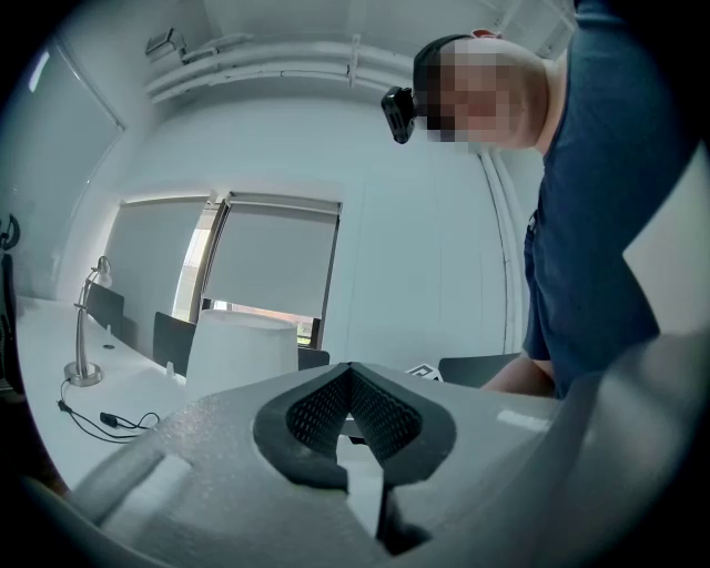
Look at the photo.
which nearer the spot at (457, 168) vs the spot at (366, 224): The spot at (366, 224)
the spot at (406, 200) camera range: 891 millimeters
depth at the spot at (335, 176): 840 millimeters
Euclidean the spot at (457, 168)–the spot at (335, 176): 962 millimeters
lens-to-spot at (355, 188) distance: 852 millimeters
depth order the spot at (312, 338) vs the spot at (332, 284) - farther: The spot at (312, 338)
3D dist the spot at (406, 200) to the spot at (366, 224): 304 millimeters
